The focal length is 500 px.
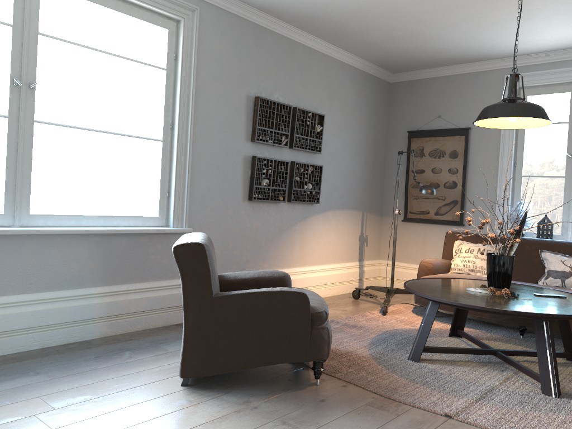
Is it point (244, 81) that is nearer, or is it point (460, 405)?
point (460, 405)

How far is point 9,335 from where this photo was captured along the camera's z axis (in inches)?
120

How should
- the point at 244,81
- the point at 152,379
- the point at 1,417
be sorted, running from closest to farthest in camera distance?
the point at 1,417
the point at 152,379
the point at 244,81

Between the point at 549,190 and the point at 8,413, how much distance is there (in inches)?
201

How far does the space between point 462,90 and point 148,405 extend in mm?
4927

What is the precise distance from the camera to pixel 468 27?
180 inches

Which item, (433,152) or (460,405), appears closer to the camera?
(460,405)

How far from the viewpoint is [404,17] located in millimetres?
4421

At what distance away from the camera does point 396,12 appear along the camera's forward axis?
4.30 metres

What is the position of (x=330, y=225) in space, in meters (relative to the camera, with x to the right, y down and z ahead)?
(0.51, 0.16, 5.59)

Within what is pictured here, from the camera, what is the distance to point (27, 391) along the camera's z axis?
2505mm

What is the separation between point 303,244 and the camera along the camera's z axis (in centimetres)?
524

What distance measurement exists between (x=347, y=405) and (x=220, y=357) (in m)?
0.71

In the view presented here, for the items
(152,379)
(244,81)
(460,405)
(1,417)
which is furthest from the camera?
(244,81)

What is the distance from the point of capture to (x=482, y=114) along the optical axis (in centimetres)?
337

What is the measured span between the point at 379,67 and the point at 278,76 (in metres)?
1.77

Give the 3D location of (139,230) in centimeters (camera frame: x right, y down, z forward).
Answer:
(-108, 15, 366)

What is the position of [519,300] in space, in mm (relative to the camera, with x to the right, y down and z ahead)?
(1501, 575, 3181)

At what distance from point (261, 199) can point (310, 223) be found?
85 centimetres

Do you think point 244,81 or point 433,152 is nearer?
point 244,81

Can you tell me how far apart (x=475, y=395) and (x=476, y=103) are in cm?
386

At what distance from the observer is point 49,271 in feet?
10.7

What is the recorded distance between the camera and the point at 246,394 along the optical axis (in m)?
2.63
